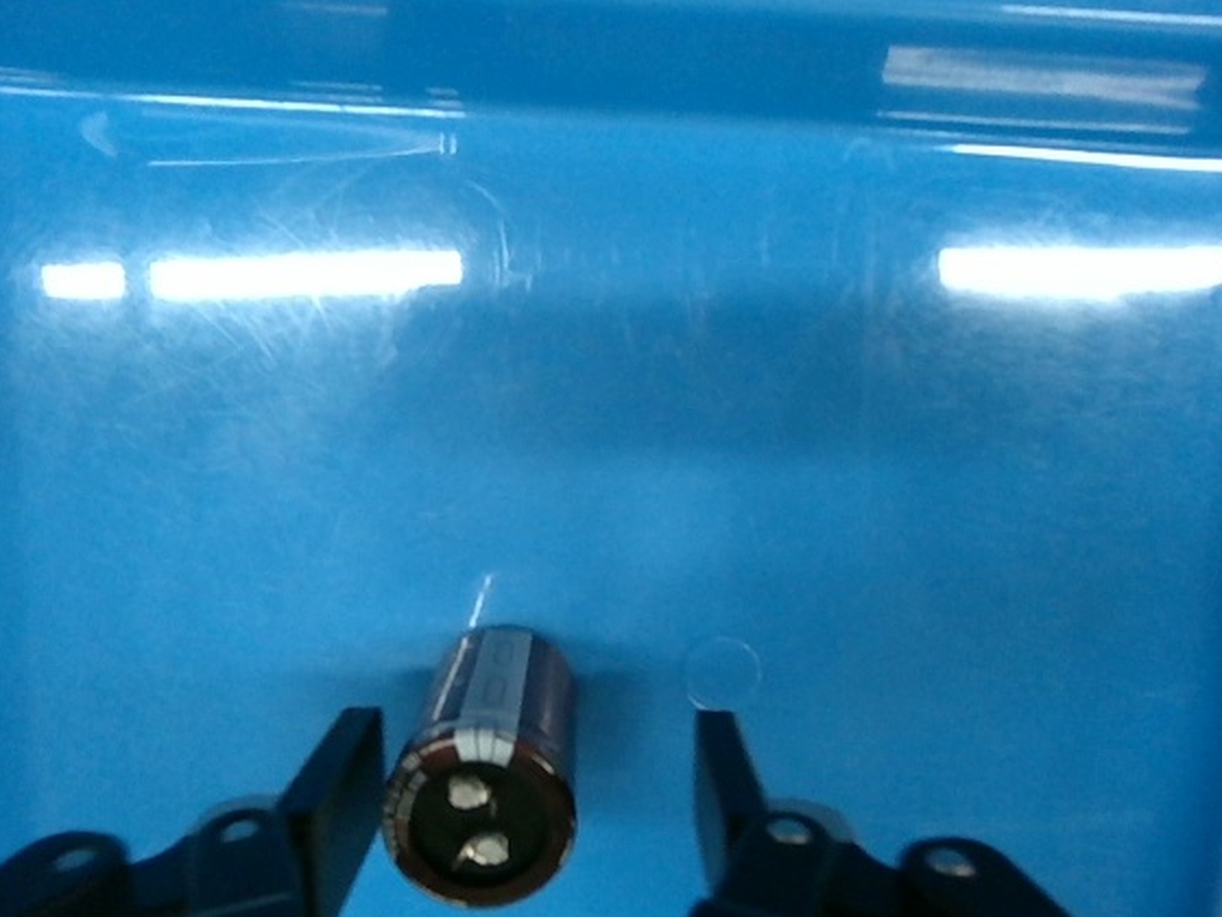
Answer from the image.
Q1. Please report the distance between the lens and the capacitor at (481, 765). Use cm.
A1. 12.7 cm.

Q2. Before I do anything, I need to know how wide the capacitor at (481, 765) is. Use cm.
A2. 2.7 cm.

